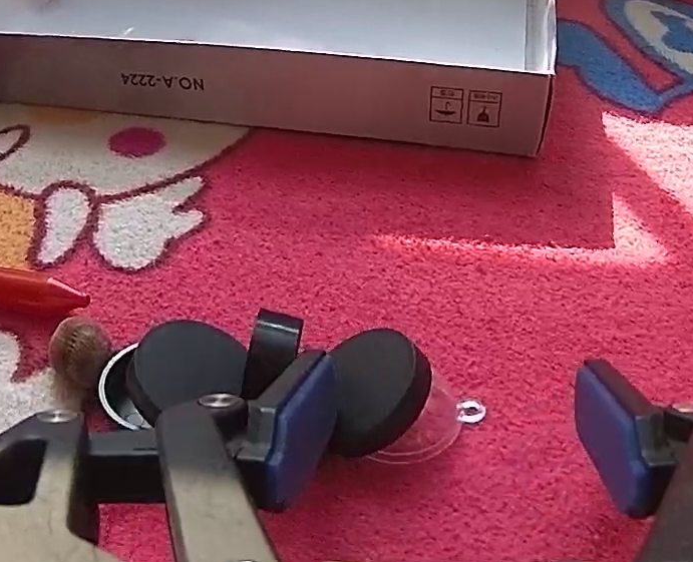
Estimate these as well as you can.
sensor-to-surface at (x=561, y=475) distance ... 16.8cm
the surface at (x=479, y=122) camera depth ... 26.7cm
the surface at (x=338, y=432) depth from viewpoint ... 15.8cm
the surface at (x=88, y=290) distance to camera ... 22.2cm
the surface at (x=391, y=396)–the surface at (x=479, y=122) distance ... 14.5cm
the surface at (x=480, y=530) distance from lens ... 15.8cm
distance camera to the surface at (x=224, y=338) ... 15.8cm
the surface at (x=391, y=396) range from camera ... 15.5cm
